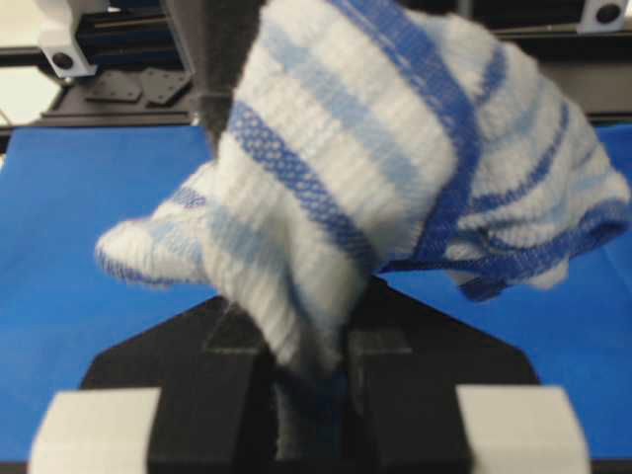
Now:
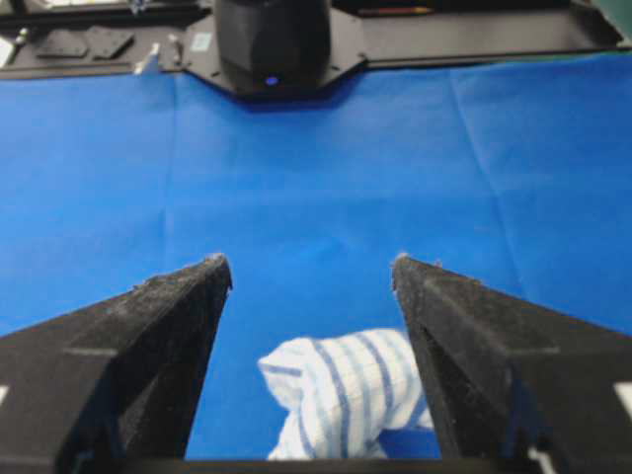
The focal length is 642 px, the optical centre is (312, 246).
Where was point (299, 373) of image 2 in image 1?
out of view
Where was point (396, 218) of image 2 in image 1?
[501, 317]
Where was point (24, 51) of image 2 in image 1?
[72, 94]
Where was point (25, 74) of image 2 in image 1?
[72, 121]
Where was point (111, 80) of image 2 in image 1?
[165, 131]
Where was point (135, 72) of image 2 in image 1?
[193, 123]
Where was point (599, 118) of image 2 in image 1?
out of view
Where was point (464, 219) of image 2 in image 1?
[588, 322]
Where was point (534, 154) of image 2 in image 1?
out of view
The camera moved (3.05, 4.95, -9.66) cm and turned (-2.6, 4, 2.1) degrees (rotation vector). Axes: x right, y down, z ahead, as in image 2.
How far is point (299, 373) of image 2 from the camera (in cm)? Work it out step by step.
In image 1: out of view, so can't triangulate
Depth ≈ 38.6 cm
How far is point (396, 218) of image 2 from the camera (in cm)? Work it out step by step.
In image 1: (501, 317)
Lens distortion: small
With the camera's turn undone = (501, 317) rotated by (2.6, -4, -2.1) degrees = (454, 281)
Shift in y = 281 - 218 = 63 px
Pixels from centre = 281 - 246 = 35 px
Depth = (focal length × move down - pixels from centre × move ahead) / shift = (642 × 4.95 - 35 × (-9.66)) / 63 = (3177.9 - (-338.1)) / 63 = 3516 / 63 = 55.8 cm
